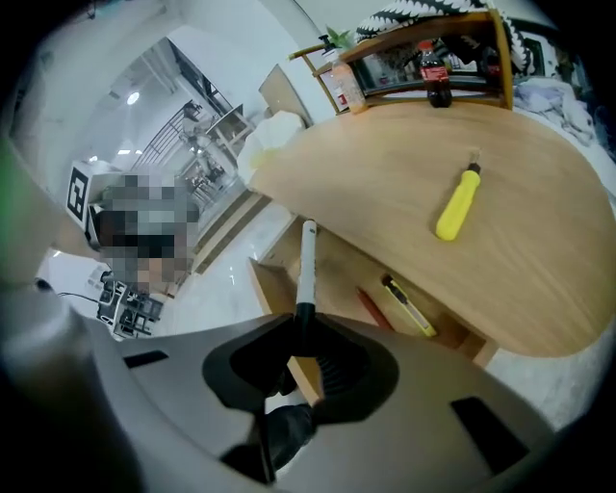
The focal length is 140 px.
Estimate the camera's range to the open wooden drawer at (273, 281).
28.5cm.

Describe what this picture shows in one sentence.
A gripper holds a light-coloured, pen-like object over an open drawer in a rounded wooden table, with a yellow-handled tool on the tabletop and bottles behind it.

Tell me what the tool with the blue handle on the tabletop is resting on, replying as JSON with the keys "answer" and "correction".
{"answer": "a wooden tabletop", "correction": "The tool's handle is yellow, not blue."}

How long would a straight line from point (369, 146) to point (252, 205) be?
140.7cm.

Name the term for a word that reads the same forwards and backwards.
A palindrome

need distance point (250, 223) to the open wooden drawer at (273, 281)
131.1cm.

